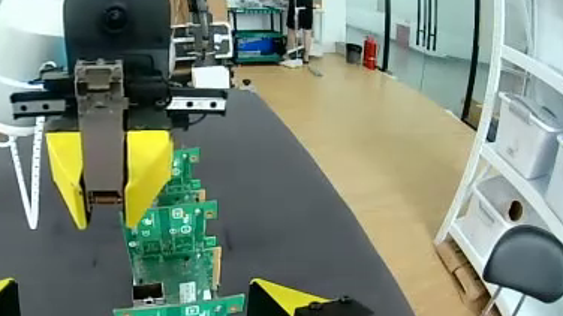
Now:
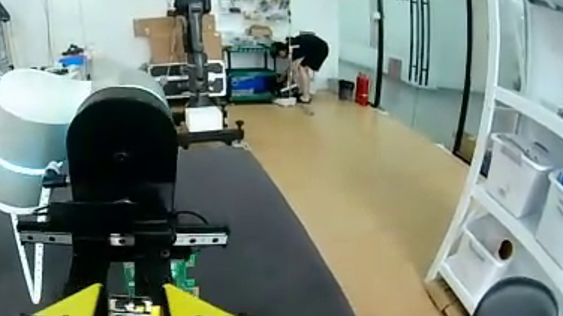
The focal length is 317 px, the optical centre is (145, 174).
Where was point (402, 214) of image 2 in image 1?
[410, 175]
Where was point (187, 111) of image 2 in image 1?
[194, 71]
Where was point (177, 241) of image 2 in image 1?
[173, 104]
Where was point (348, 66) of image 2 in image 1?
[355, 30]
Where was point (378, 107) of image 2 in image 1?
[386, 71]
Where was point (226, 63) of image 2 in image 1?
[232, 25]
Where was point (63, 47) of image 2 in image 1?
hidden
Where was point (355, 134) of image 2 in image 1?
[363, 95]
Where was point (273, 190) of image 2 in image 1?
[280, 126]
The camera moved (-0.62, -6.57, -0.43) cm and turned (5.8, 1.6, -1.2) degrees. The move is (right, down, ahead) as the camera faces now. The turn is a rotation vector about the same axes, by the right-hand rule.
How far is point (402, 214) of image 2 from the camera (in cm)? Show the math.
Match in image 1: (410, 175)
Lens distortion: too large to triangulate
Depth by eye ≈ 152.7 cm
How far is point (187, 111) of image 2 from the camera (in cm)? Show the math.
Match in image 1: (194, 71)
Lens distortion: small
With the camera's turn undone = (194, 71) rotated by (-5.8, -1.6, 1.2) degrees = (186, 107)
Disparity in y = 107 - 111 = -4 px, too small to triangulate
Depth by eye ≈ 250.0 cm
